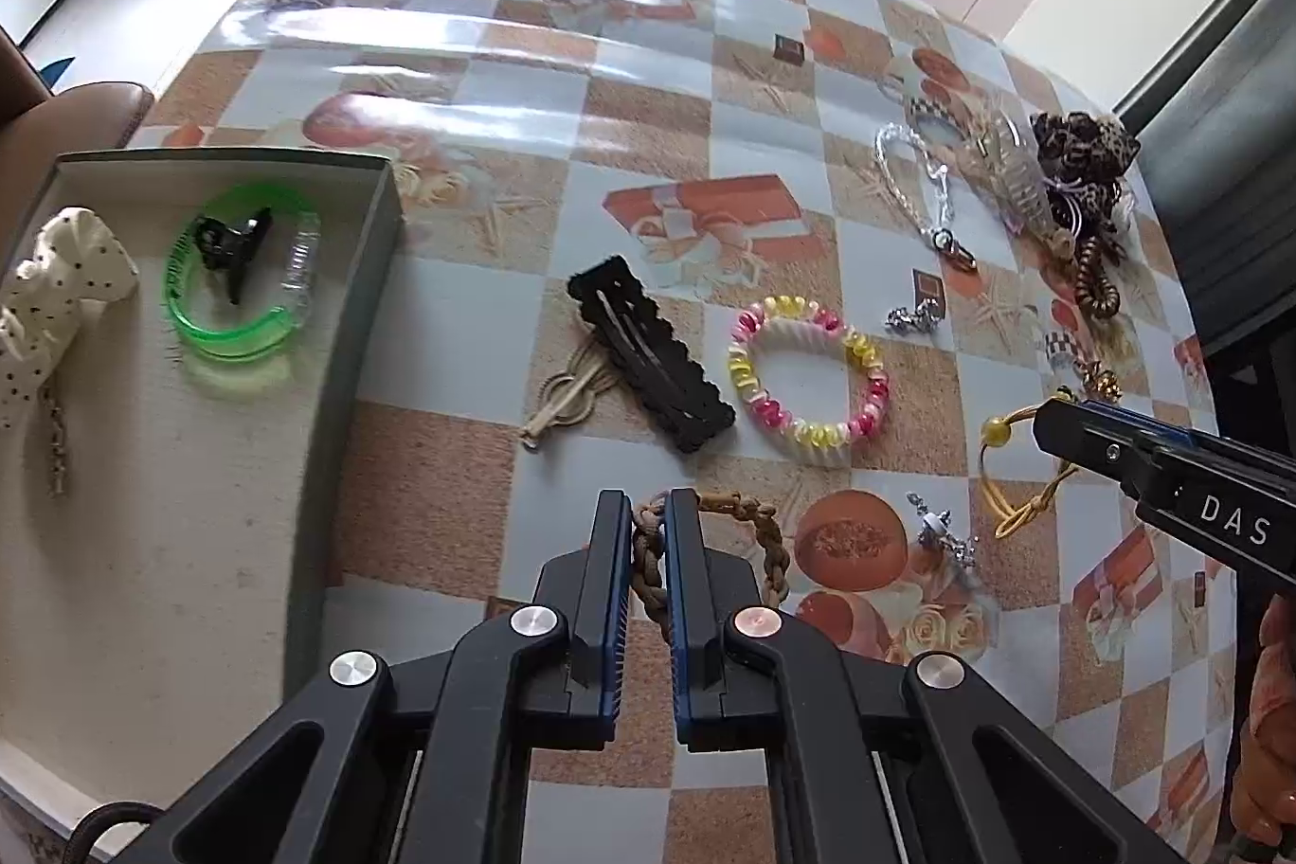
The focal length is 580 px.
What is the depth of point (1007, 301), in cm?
28.5
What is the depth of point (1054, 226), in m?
0.299
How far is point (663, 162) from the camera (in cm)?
26.9
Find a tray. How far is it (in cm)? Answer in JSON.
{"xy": [171, 570], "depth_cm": 15.0}
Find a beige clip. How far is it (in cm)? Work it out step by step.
Location: (566, 395)
Opposite edges: (523, 443), (606, 357)
Size in the image = √((606 − 523)² + (443 − 357)²) = 120 px
Actual size ≈ 4.6 cm
Depth = focal length × actual size ÷ size in the image = 580 × 4.6 ÷ 120 = 22.2 cm
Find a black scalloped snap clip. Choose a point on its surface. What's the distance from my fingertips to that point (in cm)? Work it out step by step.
Where the fingertips would meet: pixel (647, 508), depth ≈ 13.1 cm
Black scalloped snap clip: pixel (644, 348), depth ≈ 22.2 cm
Forward = object depth − fingertip depth = 22.2 − 13.1 = 9.1 cm
Right of the fingertips ≈ -0.1 cm
Down from the fingertips ≈ -3.8 cm
Distance = √(forward² + right² + down²) = √(9.1² + (-0.1)² + (-3.8)²) = 9.9 cm
